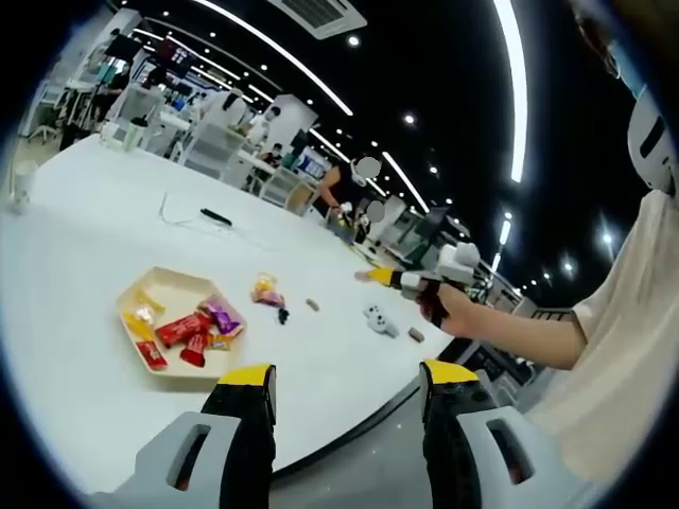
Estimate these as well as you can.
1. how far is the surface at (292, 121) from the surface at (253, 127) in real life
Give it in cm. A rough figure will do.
184
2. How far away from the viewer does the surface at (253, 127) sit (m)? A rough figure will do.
3.33
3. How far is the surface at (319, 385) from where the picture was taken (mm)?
361
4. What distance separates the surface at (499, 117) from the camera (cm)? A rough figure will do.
200
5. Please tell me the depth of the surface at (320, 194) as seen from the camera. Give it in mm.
1824
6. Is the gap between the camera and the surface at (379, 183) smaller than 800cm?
Yes
